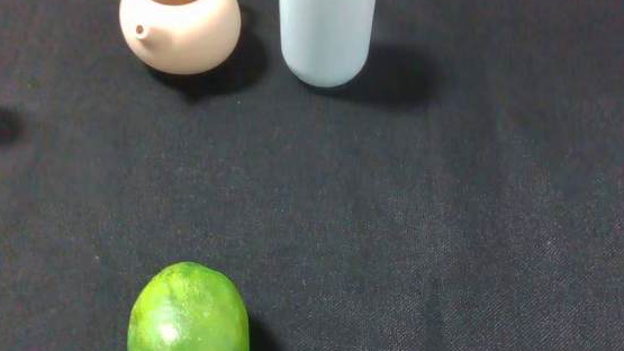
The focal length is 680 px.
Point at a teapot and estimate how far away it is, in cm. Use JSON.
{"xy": [180, 28], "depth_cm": 48.1}
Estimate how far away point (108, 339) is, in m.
0.398
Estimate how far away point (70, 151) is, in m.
0.475
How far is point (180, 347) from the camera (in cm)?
33.7
